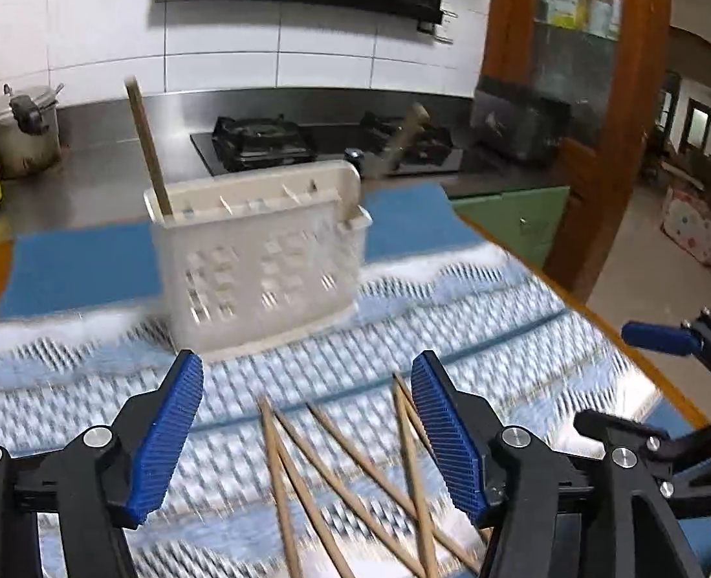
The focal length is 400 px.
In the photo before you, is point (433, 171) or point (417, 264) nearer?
point (417, 264)

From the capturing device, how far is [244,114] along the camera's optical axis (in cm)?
103.0

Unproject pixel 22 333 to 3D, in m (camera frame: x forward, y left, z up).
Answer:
(0.305, 0.339, -0.055)

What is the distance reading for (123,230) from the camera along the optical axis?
1.519ft

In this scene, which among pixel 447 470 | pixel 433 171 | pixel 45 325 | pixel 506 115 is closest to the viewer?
pixel 447 470

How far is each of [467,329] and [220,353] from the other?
25.5 centimetres

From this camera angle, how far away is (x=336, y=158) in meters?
0.910

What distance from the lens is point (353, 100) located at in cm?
117.3

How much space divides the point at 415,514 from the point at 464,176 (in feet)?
2.800

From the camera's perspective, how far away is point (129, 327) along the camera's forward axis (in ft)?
1.148

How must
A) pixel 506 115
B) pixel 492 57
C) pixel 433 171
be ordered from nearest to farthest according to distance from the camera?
1. pixel 433 171
2. pixel 506 115
3. pixel 492 57

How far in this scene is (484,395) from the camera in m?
0.355

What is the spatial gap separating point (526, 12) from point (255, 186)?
56.66 inches

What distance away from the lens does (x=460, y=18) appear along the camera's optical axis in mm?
1196

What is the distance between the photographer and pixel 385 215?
595 mm

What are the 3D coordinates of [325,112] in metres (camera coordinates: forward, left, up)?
(1.151, 0.084, 0.546)

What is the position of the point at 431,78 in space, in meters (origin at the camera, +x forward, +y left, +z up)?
(1.294, -0.298, 0.755)

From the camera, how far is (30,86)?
629 millimetres

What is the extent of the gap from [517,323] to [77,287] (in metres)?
0.512

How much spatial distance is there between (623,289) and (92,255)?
2.643 metres

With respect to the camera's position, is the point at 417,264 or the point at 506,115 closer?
the point at 417,264

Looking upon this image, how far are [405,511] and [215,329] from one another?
214 mm

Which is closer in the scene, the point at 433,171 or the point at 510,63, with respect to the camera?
the point at 433,171
